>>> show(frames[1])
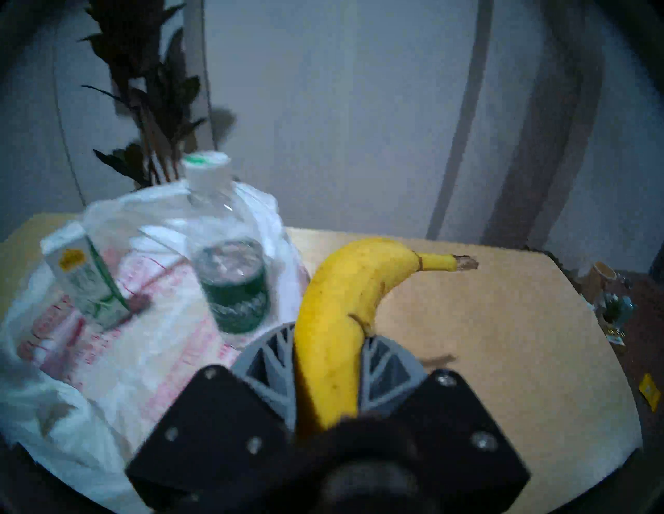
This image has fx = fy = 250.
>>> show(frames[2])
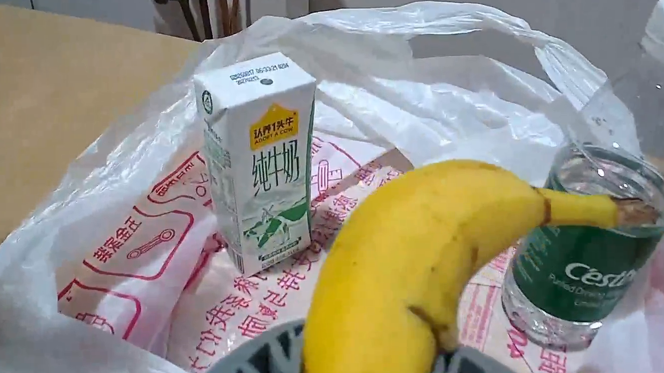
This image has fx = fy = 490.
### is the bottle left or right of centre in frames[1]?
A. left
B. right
A

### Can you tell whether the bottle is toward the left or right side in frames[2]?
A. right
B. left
A

